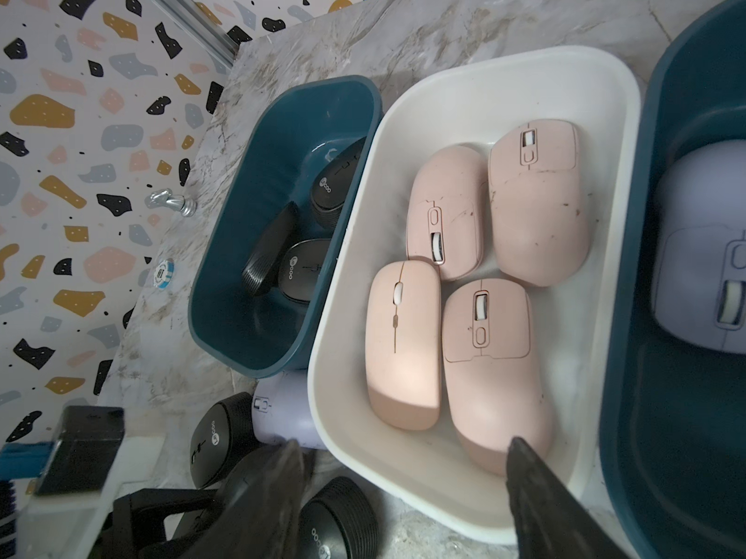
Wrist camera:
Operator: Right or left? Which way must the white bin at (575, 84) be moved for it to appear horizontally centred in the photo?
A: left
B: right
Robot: A
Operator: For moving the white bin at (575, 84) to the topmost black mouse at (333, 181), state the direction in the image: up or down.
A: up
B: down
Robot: B
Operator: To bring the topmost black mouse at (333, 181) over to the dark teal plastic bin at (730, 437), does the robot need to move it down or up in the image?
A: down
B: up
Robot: A
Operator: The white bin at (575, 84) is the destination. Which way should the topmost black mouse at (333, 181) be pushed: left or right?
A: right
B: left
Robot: A
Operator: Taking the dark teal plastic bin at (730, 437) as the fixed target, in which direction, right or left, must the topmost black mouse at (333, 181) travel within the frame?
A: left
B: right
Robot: B
